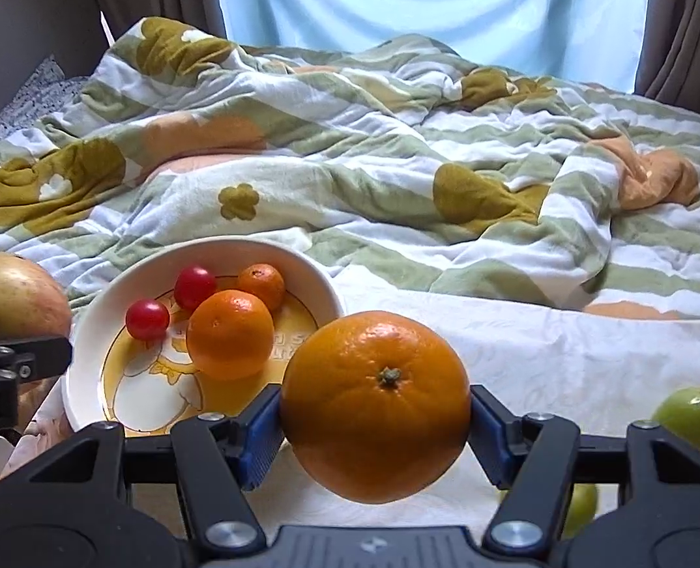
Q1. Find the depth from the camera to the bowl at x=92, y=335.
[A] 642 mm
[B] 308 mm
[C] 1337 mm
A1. B

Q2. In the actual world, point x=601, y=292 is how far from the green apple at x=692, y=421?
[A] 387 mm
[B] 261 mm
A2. A

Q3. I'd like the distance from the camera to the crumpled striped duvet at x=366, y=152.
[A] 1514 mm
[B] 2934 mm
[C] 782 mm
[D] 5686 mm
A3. C

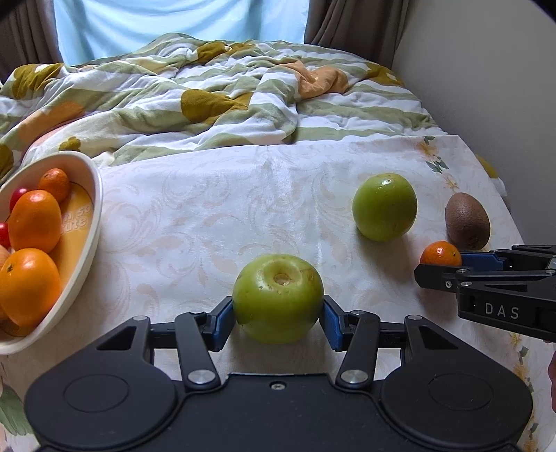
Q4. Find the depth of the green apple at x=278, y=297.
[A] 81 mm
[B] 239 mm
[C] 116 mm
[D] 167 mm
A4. C

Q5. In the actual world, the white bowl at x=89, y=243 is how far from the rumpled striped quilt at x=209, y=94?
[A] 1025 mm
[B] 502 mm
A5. B

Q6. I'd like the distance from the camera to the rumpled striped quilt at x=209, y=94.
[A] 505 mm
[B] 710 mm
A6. A

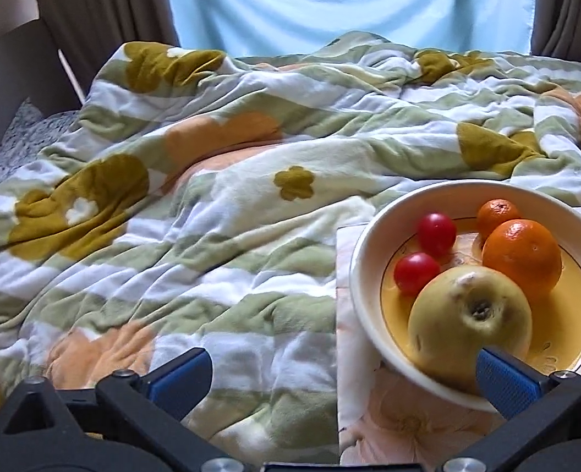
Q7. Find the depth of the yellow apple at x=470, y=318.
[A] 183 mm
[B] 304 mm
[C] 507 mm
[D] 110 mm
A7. A

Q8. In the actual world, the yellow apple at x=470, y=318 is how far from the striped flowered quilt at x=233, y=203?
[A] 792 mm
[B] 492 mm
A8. B

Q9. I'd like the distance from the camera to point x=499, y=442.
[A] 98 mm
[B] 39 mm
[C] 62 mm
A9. C

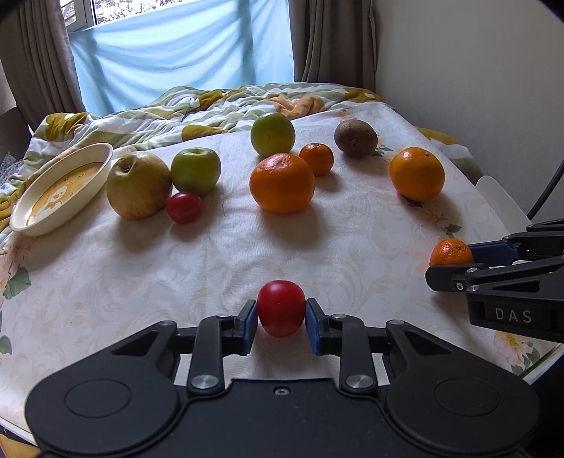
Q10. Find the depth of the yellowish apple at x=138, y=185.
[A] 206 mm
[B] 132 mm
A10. A

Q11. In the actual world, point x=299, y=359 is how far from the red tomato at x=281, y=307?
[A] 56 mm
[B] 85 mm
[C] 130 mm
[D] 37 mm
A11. D

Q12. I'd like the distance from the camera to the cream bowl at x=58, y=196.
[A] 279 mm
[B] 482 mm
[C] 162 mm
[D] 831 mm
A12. A

